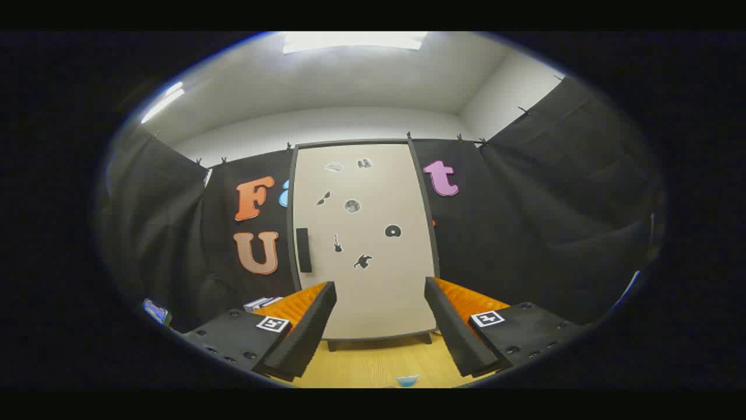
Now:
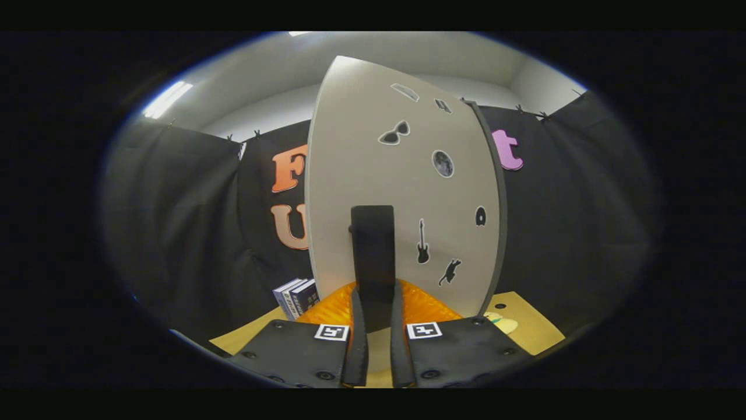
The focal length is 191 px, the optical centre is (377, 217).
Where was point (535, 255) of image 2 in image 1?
[480, 266]
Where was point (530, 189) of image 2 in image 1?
[466, 211]
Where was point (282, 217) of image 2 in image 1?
[245, 244]
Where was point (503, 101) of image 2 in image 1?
[449, 130]
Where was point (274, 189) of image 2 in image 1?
[237, 217]
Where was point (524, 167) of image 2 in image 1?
[459, 192]
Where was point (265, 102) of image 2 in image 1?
[230, 130]
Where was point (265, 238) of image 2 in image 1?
[227, 263]
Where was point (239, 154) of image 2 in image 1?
[204, 180]
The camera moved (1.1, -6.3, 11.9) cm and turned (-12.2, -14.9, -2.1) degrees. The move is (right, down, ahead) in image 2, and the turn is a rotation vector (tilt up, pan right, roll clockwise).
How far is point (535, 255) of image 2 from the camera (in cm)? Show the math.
In image 1: (480, 266)
Lens distortion: too large to triangulate
Depth by eye ≈ 71.5 cm
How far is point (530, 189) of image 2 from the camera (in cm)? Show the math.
In image 1: (466, 211)
Lens distortion: too large to triangulate
Depth by eye ≈ 71.6 cm
